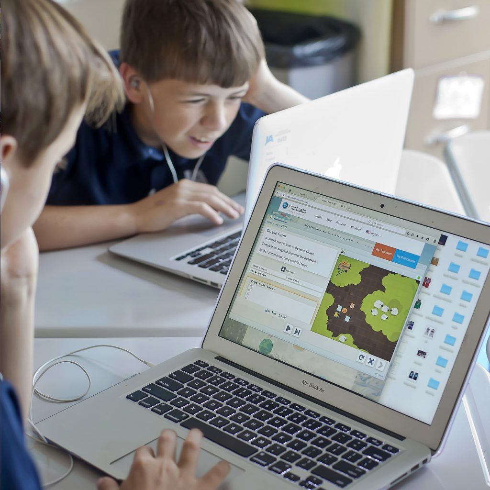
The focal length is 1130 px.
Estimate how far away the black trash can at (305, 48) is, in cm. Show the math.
Edge pixels: (260, 32), (360, 32)
Physical span ~ 31.6 cm
Apparent span = 360 - 260 = 100 px
Distance from the camera = focal length * physical span / apparent span = 1130 * 31.6 / 100 = 357.1 cm
